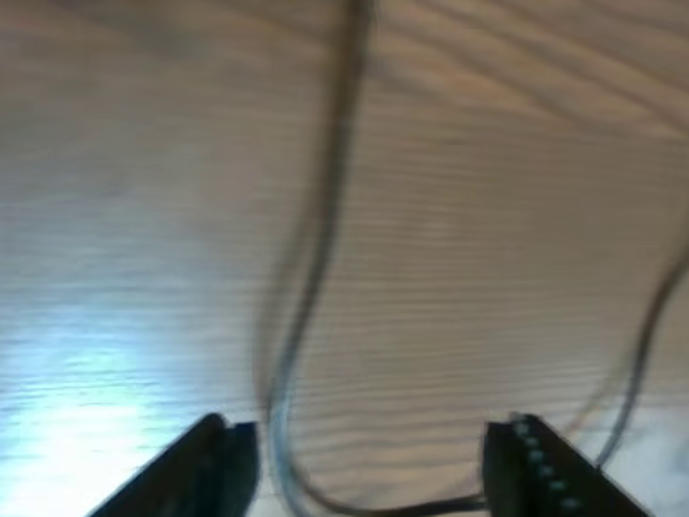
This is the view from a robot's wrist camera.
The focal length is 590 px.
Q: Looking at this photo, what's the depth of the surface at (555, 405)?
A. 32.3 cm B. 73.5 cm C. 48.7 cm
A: A. 32.3 cm
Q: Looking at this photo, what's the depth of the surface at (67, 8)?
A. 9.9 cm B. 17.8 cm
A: B. 17.8 cm
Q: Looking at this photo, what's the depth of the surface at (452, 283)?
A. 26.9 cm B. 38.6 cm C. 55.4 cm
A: A. 26.9 cm
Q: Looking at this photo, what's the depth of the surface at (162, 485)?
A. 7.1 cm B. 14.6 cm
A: A. 7.1 cm
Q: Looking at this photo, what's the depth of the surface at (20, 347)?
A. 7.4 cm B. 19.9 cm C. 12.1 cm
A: B. 19.9 cm
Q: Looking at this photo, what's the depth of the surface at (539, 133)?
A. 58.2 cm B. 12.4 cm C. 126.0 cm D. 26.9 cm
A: D. 26.9 cm
